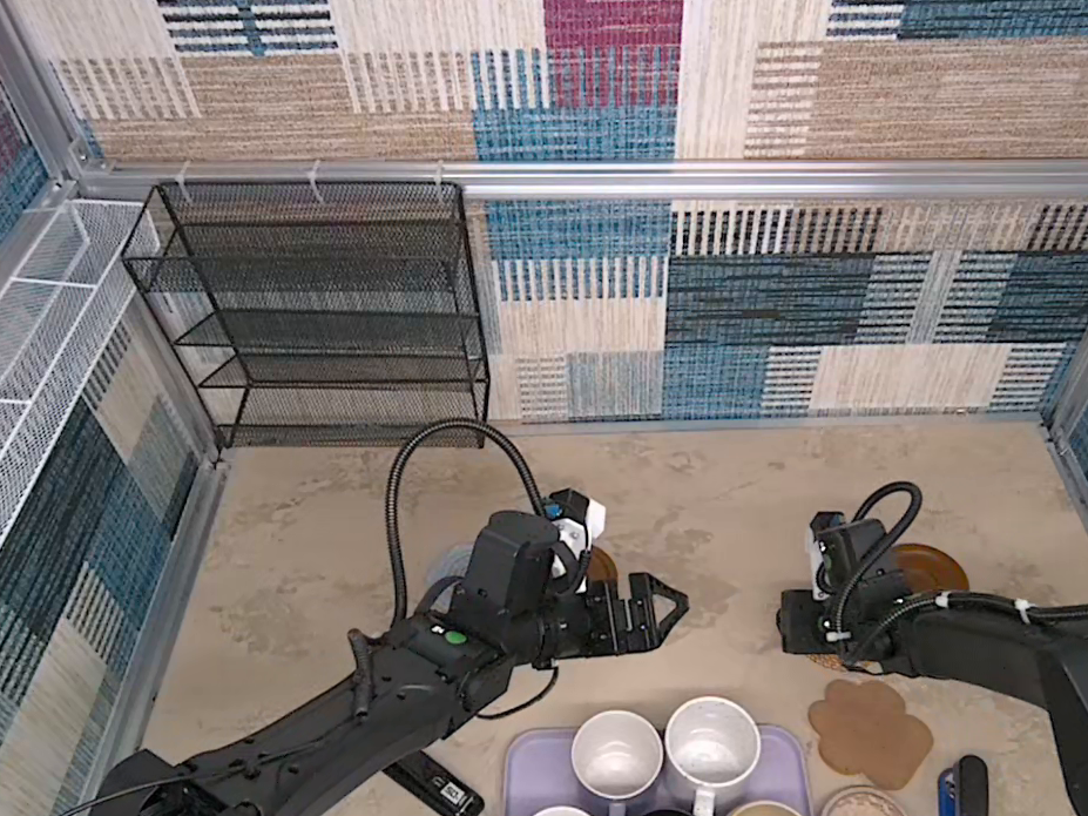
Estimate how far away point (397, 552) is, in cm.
72.9
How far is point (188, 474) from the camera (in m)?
1.24
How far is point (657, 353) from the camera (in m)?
1.19
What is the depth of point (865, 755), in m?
0.92
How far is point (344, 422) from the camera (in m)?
1.24
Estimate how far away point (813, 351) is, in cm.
118.6
